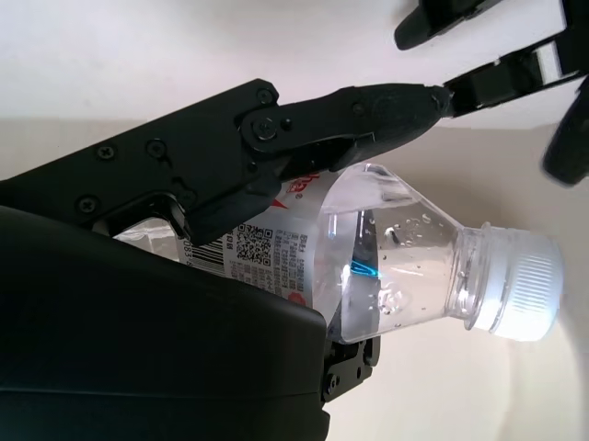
the spot at pixel column 199, row 16 vs the spot at pixel column 388, row 56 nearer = spot at pixel column 199, row 16
farther from camera (the spot at pixel column 521, row 62 vs the spot at pixel column 209, row 175) = spot at pixel column 521, row 62
the spot at pixel column 512, row 86 depth (millimeters) = 214
camera range to the spot at pixel column 42, row 202 (millimeters) = 65
